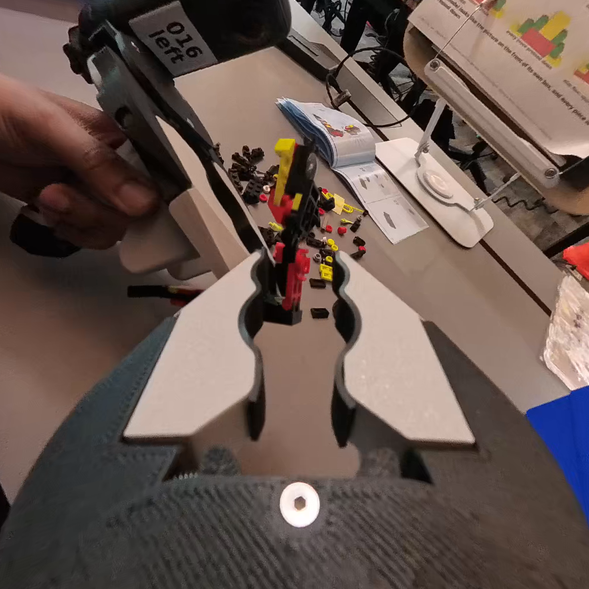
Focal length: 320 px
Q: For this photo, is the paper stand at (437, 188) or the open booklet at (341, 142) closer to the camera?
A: the open booklet
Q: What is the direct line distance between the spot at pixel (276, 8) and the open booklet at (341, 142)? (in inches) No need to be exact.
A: 11 inches
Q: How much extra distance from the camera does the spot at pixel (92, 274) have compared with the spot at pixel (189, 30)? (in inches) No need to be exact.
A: 2 inches
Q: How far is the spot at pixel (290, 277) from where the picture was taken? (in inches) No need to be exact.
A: 6 inches
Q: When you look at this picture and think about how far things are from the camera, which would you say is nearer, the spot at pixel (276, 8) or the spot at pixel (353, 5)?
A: the spot at pixel (276, 8)
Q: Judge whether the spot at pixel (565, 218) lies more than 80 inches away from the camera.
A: yes
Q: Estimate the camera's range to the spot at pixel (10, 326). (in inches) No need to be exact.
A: 8 inches
